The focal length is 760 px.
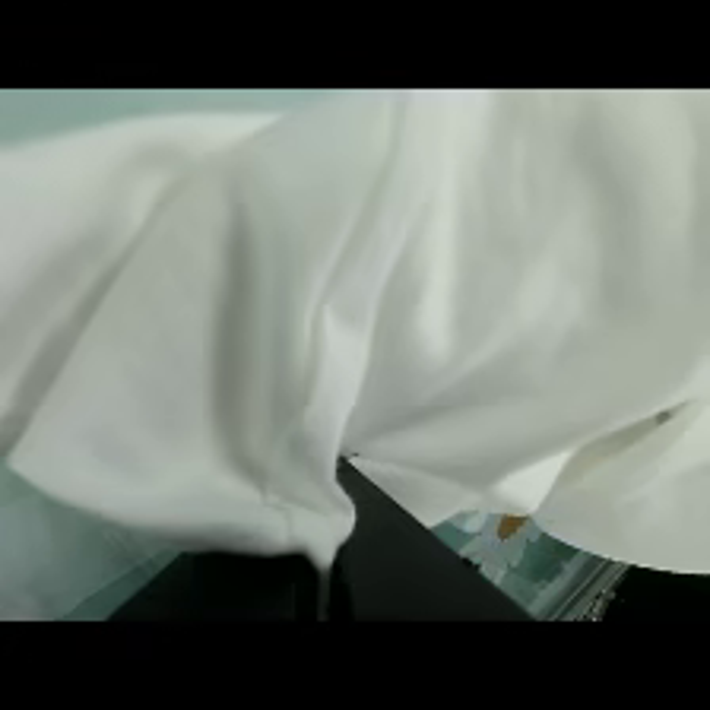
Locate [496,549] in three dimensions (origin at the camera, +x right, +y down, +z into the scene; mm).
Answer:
(86, 95, 396)

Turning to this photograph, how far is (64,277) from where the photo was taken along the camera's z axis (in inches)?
5.66

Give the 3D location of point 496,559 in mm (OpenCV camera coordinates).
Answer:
(88, 102, 403)

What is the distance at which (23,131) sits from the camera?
0.125 metres

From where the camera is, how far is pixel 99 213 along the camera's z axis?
144mm

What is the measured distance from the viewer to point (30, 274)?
0.454ft

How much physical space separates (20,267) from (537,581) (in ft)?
1.417

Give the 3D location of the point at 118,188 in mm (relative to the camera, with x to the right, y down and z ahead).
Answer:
(-40, -34, 145)

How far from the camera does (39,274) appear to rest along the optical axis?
14.0 centimetres

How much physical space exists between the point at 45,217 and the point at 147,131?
0.025 meters

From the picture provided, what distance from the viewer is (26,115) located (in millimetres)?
123

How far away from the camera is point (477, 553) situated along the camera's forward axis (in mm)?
375

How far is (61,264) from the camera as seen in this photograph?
14.2 centimetres

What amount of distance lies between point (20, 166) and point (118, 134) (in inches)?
0.77

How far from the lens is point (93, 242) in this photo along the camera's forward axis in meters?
0.145

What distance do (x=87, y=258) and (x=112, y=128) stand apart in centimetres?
2.5
